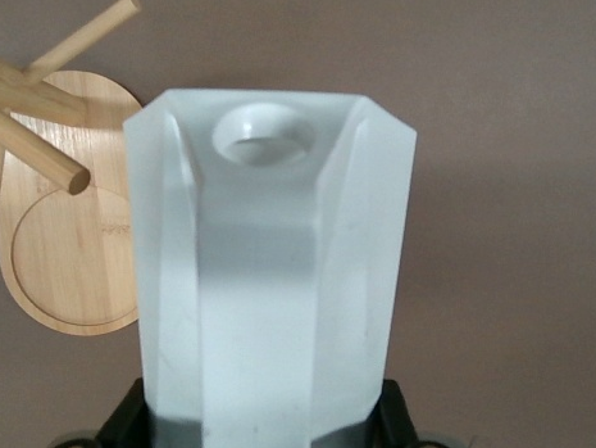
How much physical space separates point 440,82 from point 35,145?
39.4cm

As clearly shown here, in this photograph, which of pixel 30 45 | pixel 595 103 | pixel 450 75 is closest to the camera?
pixel 30 45

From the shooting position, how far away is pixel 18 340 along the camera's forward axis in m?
0.42

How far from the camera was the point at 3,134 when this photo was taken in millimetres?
150

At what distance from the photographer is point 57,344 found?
1.411ft

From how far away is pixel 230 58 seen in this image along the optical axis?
1.403ft

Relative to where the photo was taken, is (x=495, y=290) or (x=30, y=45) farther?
(x=495, y=290)

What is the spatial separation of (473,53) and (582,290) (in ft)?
0.89

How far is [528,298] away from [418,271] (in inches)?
4.95

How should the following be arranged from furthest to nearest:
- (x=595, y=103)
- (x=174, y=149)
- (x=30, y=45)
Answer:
(x=595, y=103)
(x=30, y=45)
(x=174, y=149)

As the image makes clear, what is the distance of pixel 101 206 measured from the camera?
41.4 centimetres

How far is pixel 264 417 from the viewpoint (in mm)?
111

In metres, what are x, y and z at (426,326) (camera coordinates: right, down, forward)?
(0.127, 0.101, 0.490)

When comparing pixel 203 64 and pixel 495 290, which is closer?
pixel 203 64

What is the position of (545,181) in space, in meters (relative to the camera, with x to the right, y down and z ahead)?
(0.247, -0.042, 0.494)

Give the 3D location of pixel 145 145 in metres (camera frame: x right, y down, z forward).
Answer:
(-0.034, -0.017, 0.110)

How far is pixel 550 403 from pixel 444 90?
34.9cm

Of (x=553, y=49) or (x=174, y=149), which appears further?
(x=553, y=49)

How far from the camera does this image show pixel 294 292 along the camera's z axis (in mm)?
102

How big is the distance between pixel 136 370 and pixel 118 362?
17 millimetres

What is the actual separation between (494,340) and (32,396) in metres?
0.44

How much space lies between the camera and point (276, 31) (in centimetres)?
43.2

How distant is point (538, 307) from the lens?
50.9 cm
